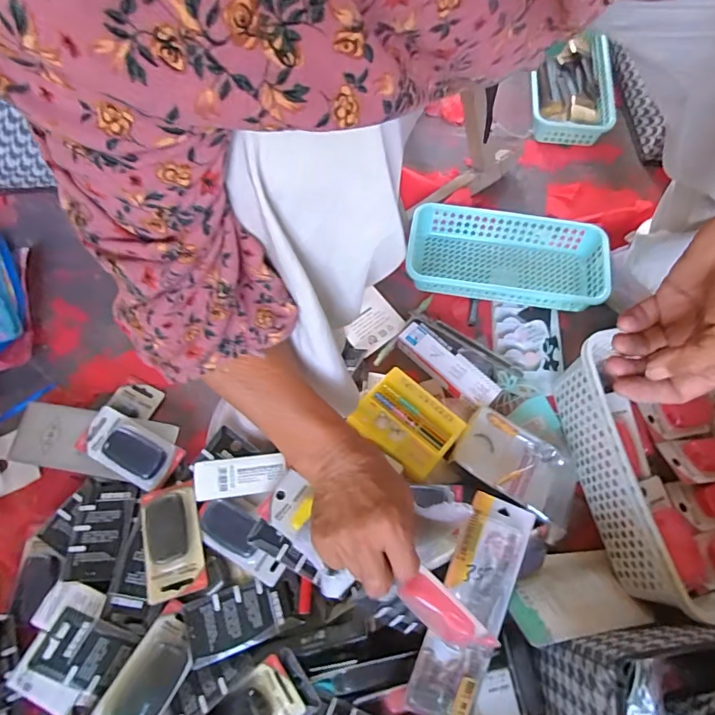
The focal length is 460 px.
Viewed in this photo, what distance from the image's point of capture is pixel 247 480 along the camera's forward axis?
0.492 meters

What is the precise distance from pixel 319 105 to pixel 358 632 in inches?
16.79

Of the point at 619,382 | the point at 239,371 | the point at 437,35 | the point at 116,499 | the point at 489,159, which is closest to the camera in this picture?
the point at 437,35

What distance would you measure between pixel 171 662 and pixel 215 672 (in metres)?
0.042

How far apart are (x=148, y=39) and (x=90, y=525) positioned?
504 mm

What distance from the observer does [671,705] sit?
323 mm

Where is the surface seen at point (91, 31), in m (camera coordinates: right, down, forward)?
(-0.072, -0.090, 0.139)

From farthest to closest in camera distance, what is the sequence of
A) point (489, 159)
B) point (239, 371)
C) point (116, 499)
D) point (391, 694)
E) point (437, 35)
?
point (489, 159), point (116, 499), point (391, 694), point (239, 371), point (437, 35)

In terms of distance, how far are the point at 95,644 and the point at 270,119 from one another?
1.598ft

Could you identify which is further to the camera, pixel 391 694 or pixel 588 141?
pixel 588 141

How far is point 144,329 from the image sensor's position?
301mm

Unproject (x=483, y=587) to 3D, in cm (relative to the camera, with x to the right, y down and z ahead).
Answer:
(12.8, 23.2, 43.9)

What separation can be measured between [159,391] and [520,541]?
465 millimetres

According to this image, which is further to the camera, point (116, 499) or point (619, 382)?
point (116, 499)

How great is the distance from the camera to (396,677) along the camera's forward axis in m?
0.432

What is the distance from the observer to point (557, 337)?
0.606 m

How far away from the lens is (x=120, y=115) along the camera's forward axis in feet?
0.597

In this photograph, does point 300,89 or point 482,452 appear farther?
point 482,452

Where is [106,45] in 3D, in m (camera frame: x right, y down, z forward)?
(-0.070, -0.088, 0.141)

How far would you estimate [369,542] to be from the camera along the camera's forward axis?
31.4 centimetres

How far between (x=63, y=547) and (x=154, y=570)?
115 millimetres

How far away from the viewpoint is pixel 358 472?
341mm

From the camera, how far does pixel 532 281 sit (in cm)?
63.7
